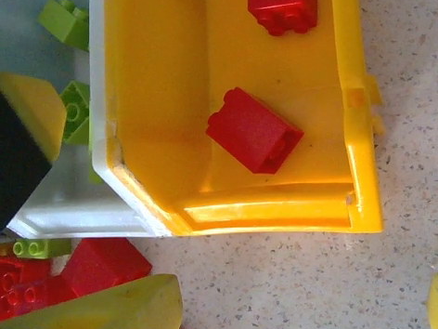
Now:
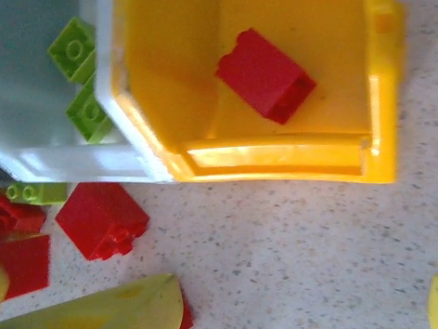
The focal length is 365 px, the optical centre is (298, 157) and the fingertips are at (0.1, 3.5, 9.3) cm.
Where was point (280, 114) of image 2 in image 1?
[270, 166]
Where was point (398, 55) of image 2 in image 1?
[372, 124]
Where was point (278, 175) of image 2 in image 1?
[271, 227]
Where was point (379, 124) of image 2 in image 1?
[359, 184]
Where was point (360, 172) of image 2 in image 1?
[348, 223]
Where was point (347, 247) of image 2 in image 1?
[342, 289]
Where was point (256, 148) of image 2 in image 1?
[248, 205]
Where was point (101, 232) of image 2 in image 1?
[105, 286]
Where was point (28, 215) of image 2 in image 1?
[34, 268]
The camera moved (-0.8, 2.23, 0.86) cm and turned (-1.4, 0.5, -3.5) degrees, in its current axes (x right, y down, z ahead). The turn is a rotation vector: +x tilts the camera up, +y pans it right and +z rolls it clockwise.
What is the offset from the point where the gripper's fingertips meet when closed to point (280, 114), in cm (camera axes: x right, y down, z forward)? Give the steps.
Match in image 1: (270, 166)
Lens distortion: small
With the camera's turn undone = (270, 166) rotated by (1.4, -0.5, 3.5) degrees = (267, 155)
Shift in y = 155 - 114 = 41 px
Pixels from centre = 155 - 157 = -2 px
Depth = (focal length * move down - pixels from centre * move ahead) / shift = (365 * 2.23 - (-2) * 0.86) / 41 = (813.95 - (-1.72)) / 41 = 815.67 / 41 = 19.9 cm
Right of the camera = (x - centre x) * depth / focal length = (280 - 298) * 19.9 / 365 = -1.0 cm
Down from the camera = (y - centre y) * depth / focal length = (114 - 157) * 19.9 / 365 = -2.3 cm
From the fingertips = (right, down, depth) - fingertips = (-1.0, -2.3, 19.9) - (0.1, 3.5, 9.3) = (-1.1, -5.8, 10.6) cm
Is that point where the fingertips would close? no
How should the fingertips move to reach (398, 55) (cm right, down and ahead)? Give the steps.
Match in image 1: (372, 124)
Lens distortion: small
With the camera's turn undone = (372, 124) rotated by (1.4, -0.5, 3.5) degrees = (371, 120)
Shift in y = 120 - 55 = 65 px
Pixels from centre = 120 - 157 = -37 px
Depth = (focal length * move down - pixels from centre * move ahead) / shift = (365 * 2.23 - (-37) * 0.86) / 65 = (813.95 - (-31.82)) / 65 = 845.77 / 65 = 13.0 cm
Right of the camera = (x - centre x) * depth / focal length = (398 - 298) * 13.0 / 365 = 3.6 cm
Down from the camera = (y - centre y) * depth / focal length = (55 - 157) * 13.0 / 365 = -3.6 cm
From the fingertips = (right, down, depth) - fingertips = (3.6, -3.6, 13.0) - (0.1, 3.5, 9.3) = (3.5, -7.1, 3.7) cm
Is that point where the fingertips would close? no
